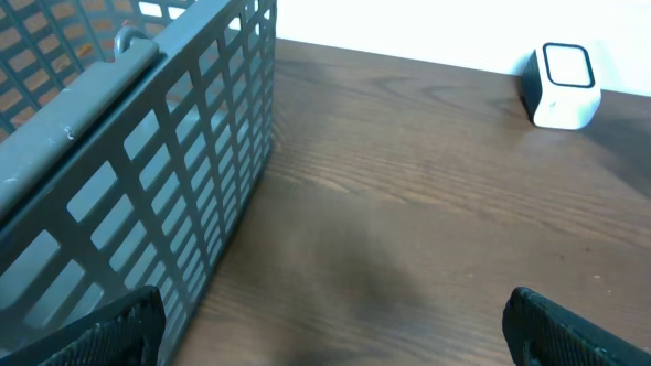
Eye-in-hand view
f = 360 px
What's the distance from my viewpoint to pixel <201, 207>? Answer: Around 0.274m.
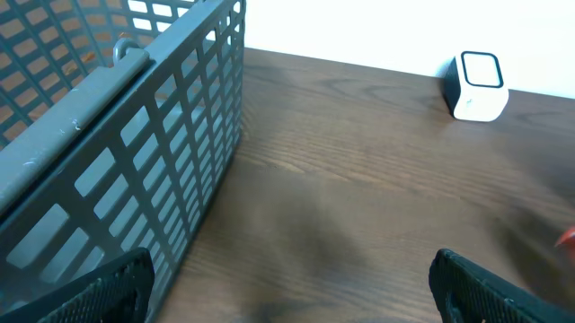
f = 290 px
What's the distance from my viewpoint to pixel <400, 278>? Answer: Around 0.357m.
